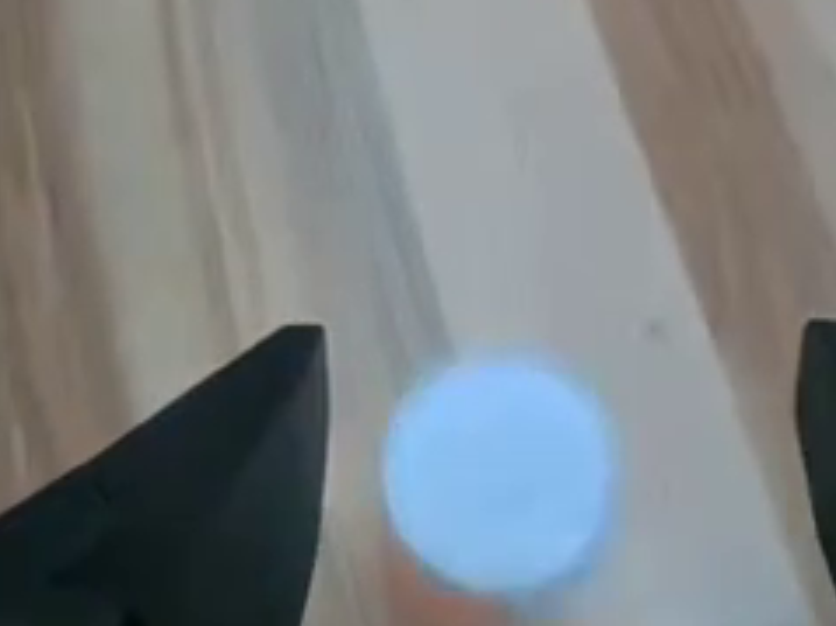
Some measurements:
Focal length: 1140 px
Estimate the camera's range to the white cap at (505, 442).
4.7 in
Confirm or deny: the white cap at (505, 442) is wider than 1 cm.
yes
